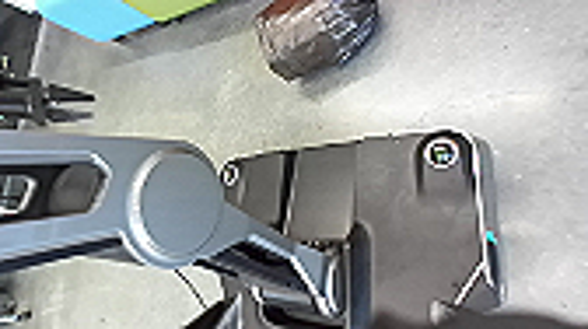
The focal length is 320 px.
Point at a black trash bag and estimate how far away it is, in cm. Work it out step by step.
Pixel: (313, 29)
Opposite edges: (260, 40), (365, 40)
Size in the image = 365 - 260 = 105 px
Real size ≈ 31.1 cm
Distance from the camera = focal length × real size / size in the image = 320 × 31.1 / 105 = 94.8 cm
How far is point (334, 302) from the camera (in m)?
0.54
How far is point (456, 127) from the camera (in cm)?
83.0
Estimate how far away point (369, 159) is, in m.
0.66
